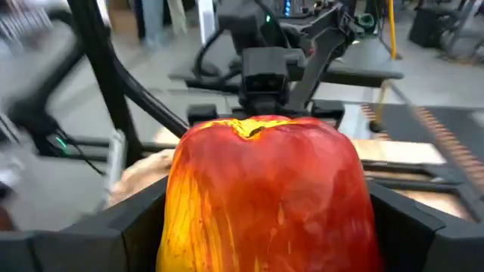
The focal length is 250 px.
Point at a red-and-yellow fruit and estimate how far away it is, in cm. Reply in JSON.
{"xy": [264, 188], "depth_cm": 6.1}
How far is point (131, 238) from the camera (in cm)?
6.3
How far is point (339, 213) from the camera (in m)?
0.062
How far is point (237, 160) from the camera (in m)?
0.065
